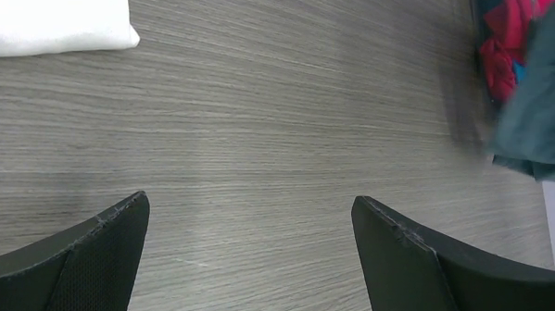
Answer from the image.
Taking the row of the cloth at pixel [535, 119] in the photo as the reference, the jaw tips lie below it.
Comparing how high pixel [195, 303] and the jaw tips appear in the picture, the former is lower.
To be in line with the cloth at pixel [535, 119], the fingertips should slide 29.5 cm right.
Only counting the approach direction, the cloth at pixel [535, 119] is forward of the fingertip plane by 18.9 cm.
